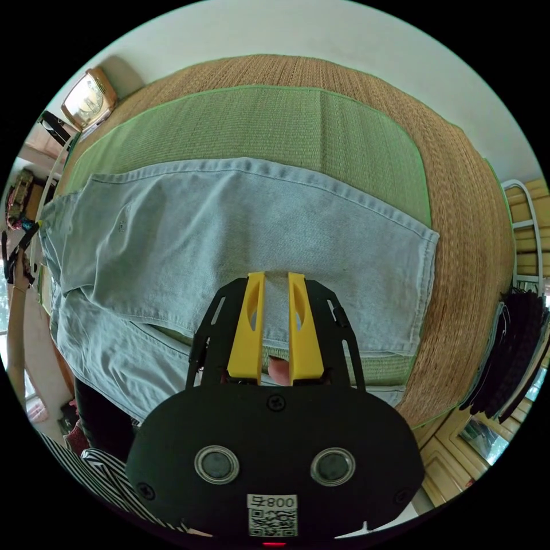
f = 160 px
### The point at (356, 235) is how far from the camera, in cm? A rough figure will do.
21 centimeters

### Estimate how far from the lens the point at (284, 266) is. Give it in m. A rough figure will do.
0.21 meters

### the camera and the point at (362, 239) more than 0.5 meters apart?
no

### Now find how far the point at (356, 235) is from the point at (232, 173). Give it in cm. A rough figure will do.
20 centimeters

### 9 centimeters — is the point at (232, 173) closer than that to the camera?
no

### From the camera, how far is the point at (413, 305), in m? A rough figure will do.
0.21 meters

